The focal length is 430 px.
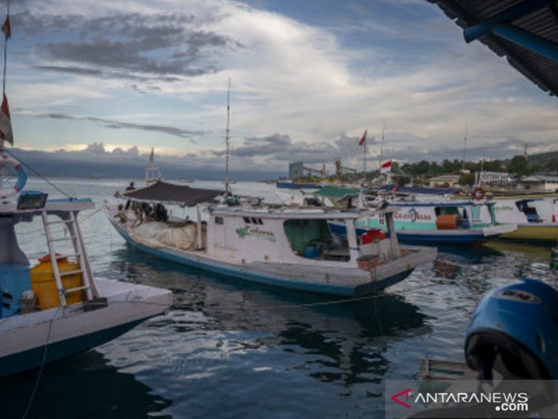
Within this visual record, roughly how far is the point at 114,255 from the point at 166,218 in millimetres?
3433

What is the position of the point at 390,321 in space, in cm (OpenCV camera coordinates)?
(329, 331, 1262)

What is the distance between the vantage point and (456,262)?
2210 cm

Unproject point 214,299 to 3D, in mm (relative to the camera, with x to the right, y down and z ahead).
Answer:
(-2233, 3115, 15057)

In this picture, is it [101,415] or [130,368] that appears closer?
[101,415]

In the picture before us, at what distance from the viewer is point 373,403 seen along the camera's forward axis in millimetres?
7987

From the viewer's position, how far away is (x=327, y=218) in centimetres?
1439

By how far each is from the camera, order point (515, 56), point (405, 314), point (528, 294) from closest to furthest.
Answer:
point (528, 294) → point (515, 56) → point (405, 314)

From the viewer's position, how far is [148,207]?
24.8 meters

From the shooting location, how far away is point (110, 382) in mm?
8758

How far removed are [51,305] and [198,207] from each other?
11216 millimetres

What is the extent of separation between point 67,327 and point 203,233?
13082 mm

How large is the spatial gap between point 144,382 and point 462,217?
83.5 ft

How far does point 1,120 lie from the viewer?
838cm

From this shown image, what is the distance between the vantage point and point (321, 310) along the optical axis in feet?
44.9

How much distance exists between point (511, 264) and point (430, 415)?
21036 mm

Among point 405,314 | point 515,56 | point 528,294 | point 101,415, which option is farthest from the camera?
point 405,314

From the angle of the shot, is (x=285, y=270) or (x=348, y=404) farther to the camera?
(x=285, y=270)

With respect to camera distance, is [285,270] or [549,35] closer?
[549,35]

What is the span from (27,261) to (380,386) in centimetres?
795

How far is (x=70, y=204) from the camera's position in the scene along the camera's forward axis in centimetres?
857

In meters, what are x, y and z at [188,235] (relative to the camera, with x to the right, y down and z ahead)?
(-4.22, 1.22, 20.31)

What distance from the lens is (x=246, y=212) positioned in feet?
53.7
